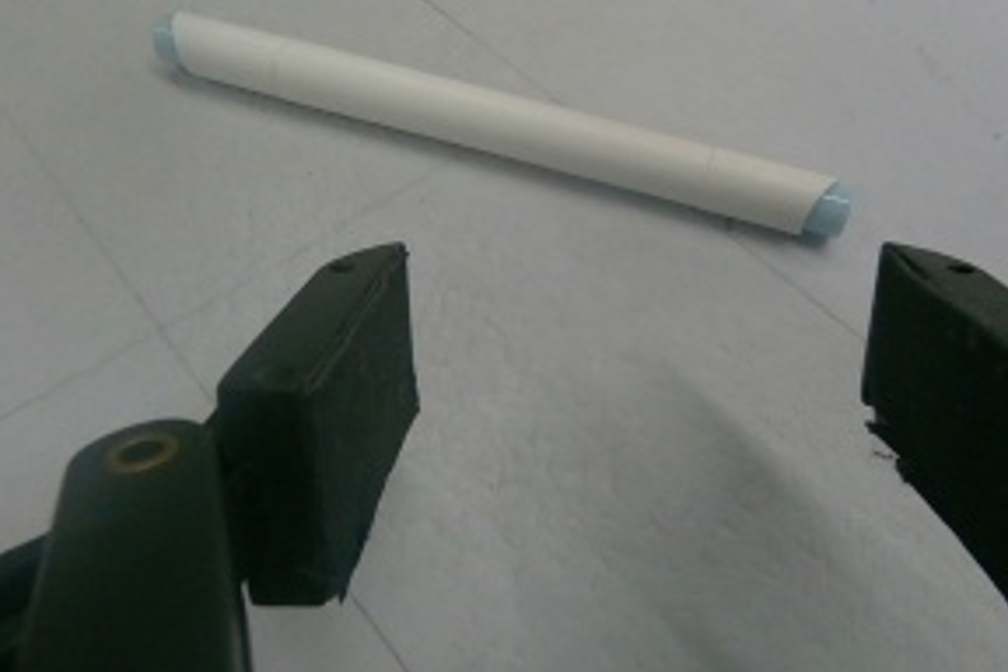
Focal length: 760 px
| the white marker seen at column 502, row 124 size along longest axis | 146 mm |
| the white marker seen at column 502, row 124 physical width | 12 mm |
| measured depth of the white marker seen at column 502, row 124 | 154 mm |
